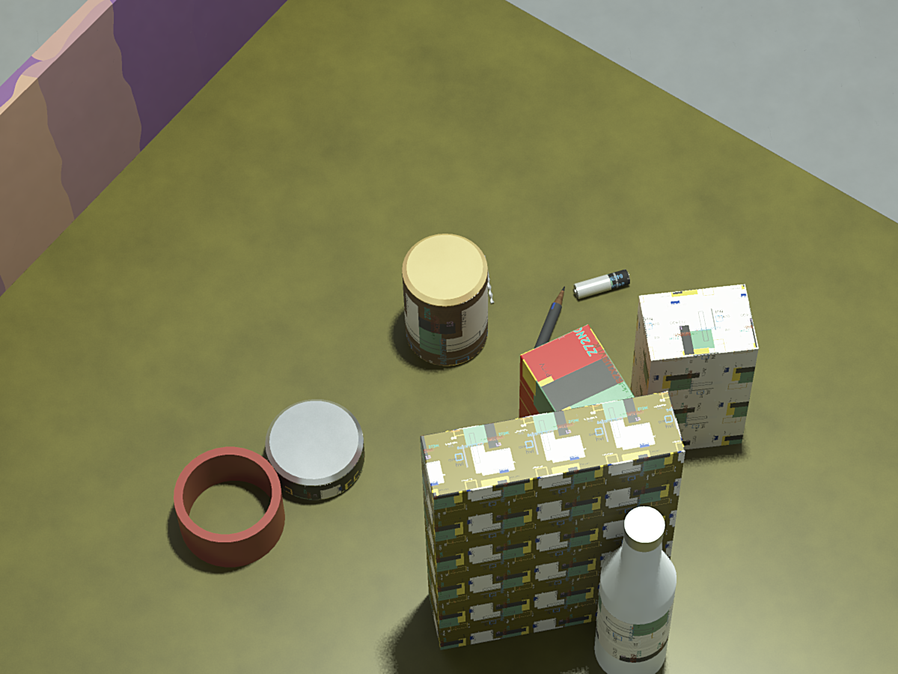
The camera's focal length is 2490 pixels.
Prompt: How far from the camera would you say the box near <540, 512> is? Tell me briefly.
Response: Looks like 6.2 feet.

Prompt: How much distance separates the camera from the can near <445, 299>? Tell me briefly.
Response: Roughly 7.0 feet.

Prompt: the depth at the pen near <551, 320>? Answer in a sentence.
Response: The depth is 7.3 feet.

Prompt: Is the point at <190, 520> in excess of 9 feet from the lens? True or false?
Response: false

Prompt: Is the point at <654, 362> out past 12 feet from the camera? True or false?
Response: false

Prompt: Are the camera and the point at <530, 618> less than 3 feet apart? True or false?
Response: false

